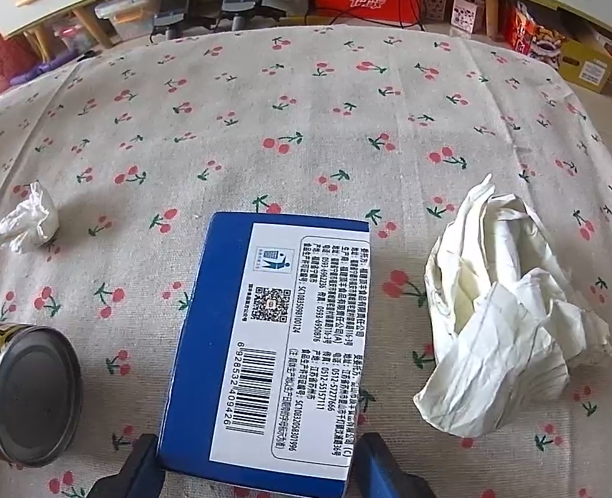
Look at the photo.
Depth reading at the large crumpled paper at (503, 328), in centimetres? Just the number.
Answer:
7.8
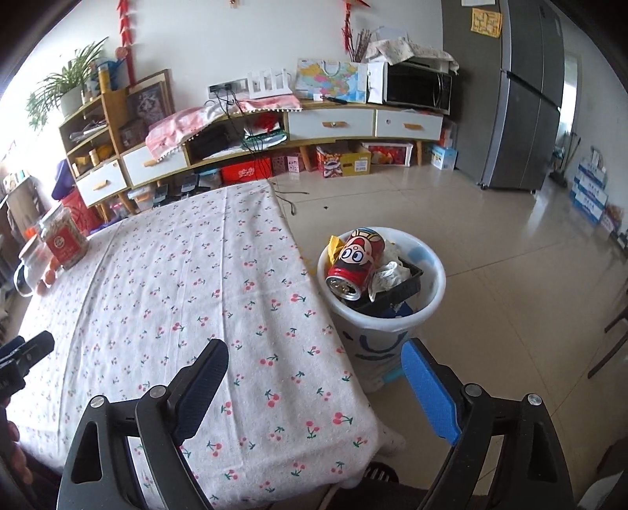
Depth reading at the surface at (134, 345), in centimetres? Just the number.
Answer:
24.2
